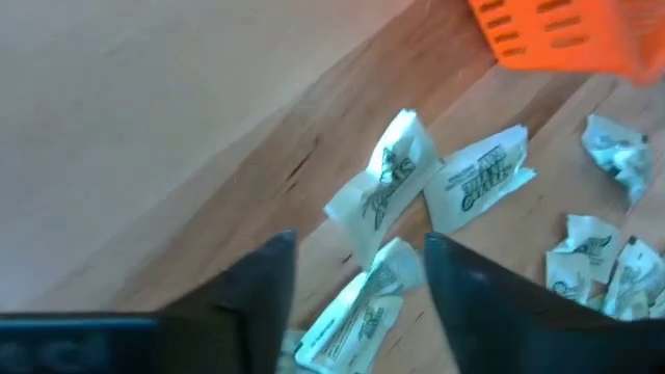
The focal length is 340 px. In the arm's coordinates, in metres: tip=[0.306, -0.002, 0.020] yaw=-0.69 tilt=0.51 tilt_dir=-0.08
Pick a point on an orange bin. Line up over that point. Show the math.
Orange bin: at (568, 35)
Where the gripper would land: (332, 234)
Offset right in the picture ≈ 0.069 m
Offset up in the picture ≈ 0.071 m
Picture right, in the arm's axes = (cos(yaw), sin(yaw)) = (cos(-0.69), sin(-0.69)) = (0.771, -0.637)
Picture up, in the arm's axes = (-sin(yaw), cos(yaw)) = (0.637, 0.771)
Move = offset right * picture right + offset up * picture up = 0.069 * (0.771, -0.637) + 0.071 * (0.637, 0.771) = (0.098, 0.011) m
Target = tip + move = (0.306, -0.002) + (0.098, 0.011) = (0.404, 0.009) m
Length of the move = sqrt(0.098^2 + 0.011^2) = 0.099 m
Already lined up (within 0.02 m)? 0.099 >= 0.02, so no
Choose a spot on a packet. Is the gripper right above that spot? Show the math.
Packet: at (481, 175)
Where the gripper would land: (332, 234)
Offset right in the picture ≈ 0.072 m
Offset up in the picture ≈ 0.023 m
Picture right, in the arm's axes = (cos(yaw), sin(yaw)) = (cos(-0.69), sin(-0.69)) = (0.771, -0.637)
Picture up, in the arm's axes = (-sin(yaw), cos(yaw)) = (0.637, 0.771)
Move = offset right * picture right + offset up * picture up = 0.072 * (0.771, -0.637) + 0.023 * (0.637, 0.771) = (0.070, -0.028) m
Target = tip + move = (0.306, -0.002) + (0.070, -0.028) = (0.376, -0.030) m
Length of the move = sqrt(0.070^2 + (-0.028)^2) = 0.075 m
Lined up (within 0.02 m)? 0.075 >= 0.02, so no
